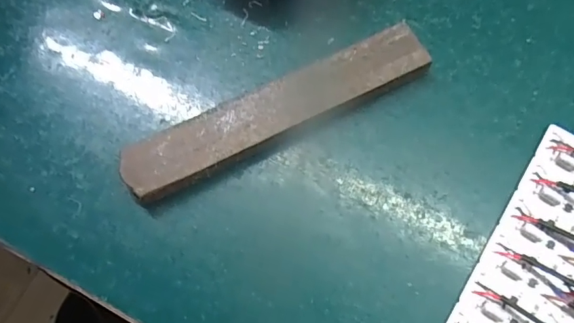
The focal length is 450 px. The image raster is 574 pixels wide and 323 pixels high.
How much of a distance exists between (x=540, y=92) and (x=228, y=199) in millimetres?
212

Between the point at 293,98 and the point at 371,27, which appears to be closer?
the point at 293,98

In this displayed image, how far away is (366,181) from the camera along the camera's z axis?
10.80 inches

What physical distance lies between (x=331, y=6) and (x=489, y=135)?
5.47 inches

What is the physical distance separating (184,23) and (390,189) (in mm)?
183

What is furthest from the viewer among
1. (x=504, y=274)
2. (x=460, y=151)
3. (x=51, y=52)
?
(x=51, y=52)

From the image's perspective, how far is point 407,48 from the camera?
29.0cm

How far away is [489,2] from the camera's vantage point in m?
0.322

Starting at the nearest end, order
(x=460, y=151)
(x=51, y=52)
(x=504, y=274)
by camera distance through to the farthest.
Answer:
(x=504, y=274) < (x=460, y=151) < (x=51, y=52)

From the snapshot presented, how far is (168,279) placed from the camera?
0.838 ft

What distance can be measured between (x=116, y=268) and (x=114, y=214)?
0.033 metres

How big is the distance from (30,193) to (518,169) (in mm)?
296

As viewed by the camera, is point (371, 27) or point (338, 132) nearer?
point (338, 132)

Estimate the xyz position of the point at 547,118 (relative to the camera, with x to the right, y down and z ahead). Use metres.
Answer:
(0.166, -0.027, 0.288)

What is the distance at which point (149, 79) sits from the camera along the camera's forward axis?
0.994 ft

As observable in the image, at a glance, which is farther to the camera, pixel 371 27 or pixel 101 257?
pixel 371 27

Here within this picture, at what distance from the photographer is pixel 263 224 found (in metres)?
0.267

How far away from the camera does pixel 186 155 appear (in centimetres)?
26.7

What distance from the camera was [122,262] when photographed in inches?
10.18

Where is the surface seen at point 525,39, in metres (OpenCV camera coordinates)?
(0.163, -0.083, 0.308)

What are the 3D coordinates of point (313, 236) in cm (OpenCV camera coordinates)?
(1.6, 4.3, 26.5)

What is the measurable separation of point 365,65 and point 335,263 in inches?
4.87

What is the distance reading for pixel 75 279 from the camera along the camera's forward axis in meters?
0.258
